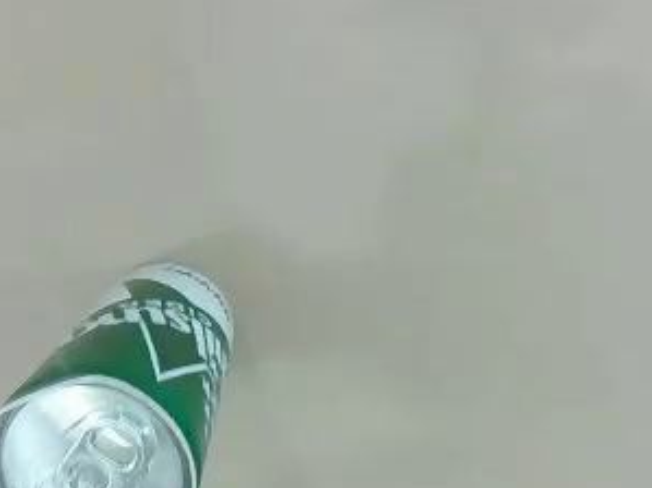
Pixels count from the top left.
The 3D distance between point column 541, row 393 and the can @ column 105, row 443 comes to 215 millimeters.
The image puts the can @ column 105, row 443 at a depth of 172 millimeters.
The 3D distance between point column 506, row 364 and point column 642, row 293 comes to 70 millimeters.
As far as I can tell, point column 642, row 293 is 327 millimeters from the camera.
Along the camera's viewing axis, point column 559, row 308 is 324 millimeters out.
